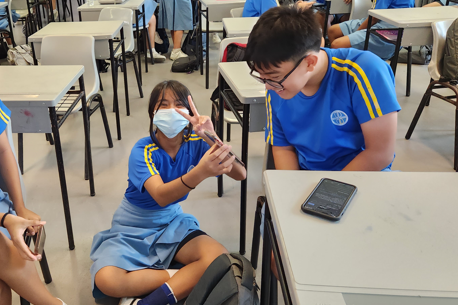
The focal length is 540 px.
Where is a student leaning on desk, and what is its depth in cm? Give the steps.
Position in the image: (321, 97)
Edges: (260, 16), (379, 170)
Span in the image = sqrt((379 - 260)**2 + (170 - 16)**2) = 195 px
Real span ~ 59.4 cm
Distance from the camera = focal length * real span / span in the image = 540 * 59.4 / 195 = 164.5 cm
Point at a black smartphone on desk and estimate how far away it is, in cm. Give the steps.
Position in the image: (329, 199)
Edges: (303, 211), (355, 186)
Span in the image = sqrt((355 - 303)**2 + (211 - 186)**2) = 58 px
Real span ~ 14.6 cm
Distance from the camera = focal length * real span / span in the image = 540 * 14.6 / 58 = 135.9 cm
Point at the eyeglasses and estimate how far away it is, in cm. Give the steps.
Position in the image: (277, 82)
Edges: (259, 82), (308, 55)
Span in the image = sqrt((308 - 259)**2 + (82 - 55)**2) = 56 px
Real span ~ 16.6 cm
Distance from the camera = focal length * real span / span in the image = 540 * 16.6 / 56 = 160.1 cm
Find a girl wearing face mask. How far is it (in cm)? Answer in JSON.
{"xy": [160, 214], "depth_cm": 202.7}
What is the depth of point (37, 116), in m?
2.156
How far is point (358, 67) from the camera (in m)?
1.611
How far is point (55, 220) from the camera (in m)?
2.604
